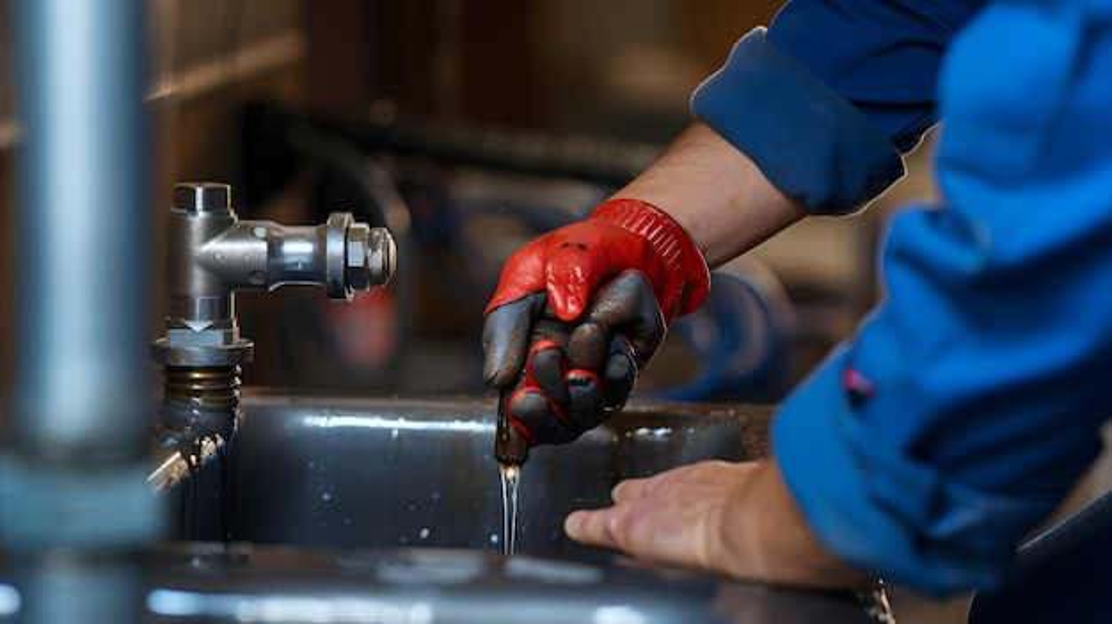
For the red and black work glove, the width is 0.10m.
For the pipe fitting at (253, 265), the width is 0.13m.
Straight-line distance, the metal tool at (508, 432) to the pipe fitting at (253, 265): 0.18m.
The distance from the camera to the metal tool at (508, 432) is 1.55m.
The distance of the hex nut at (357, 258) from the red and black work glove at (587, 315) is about 0.14m.
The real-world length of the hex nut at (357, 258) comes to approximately 0.04m.
